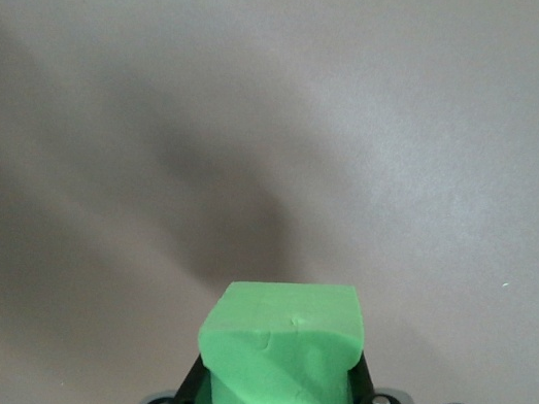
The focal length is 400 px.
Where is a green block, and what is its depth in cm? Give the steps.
Location: (281, 344)
Opposite edges: (211, 374), (346, 374)
Size in pixels = 346 - 211 = 135 px
True size ≈ 4.7 cm
Depth = focal length · true size / size in pixels = 400 · 4.7 / 135 = 13.9 cm
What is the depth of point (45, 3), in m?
0.264
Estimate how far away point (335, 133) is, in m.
0.271
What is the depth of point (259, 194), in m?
0.282
